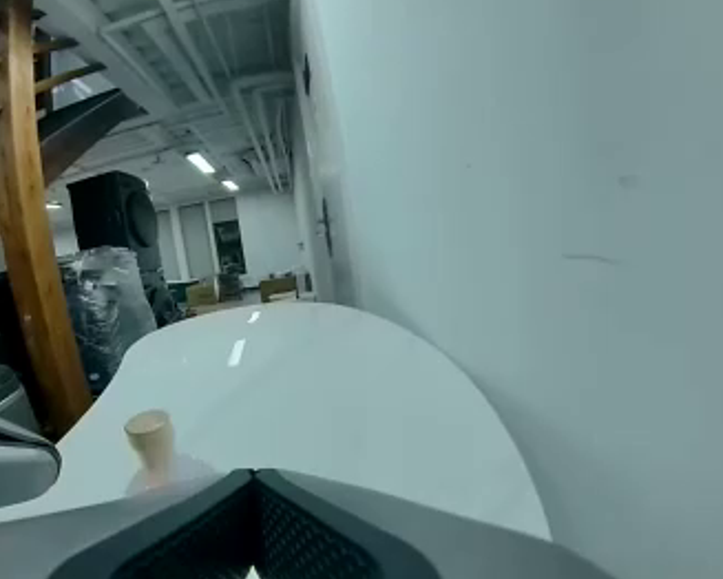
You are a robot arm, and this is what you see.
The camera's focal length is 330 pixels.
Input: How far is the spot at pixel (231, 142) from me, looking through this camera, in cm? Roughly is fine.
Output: Around 319 centimetres.
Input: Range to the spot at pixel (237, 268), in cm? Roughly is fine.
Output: Around 402 centimetres.
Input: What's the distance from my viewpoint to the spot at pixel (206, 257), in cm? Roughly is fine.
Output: Around 389 centimetres.
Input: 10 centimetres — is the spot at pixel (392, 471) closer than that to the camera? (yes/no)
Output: No.
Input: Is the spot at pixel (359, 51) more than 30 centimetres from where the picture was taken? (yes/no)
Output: Yes.
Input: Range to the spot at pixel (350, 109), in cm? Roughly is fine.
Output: Around 82 centimetres.
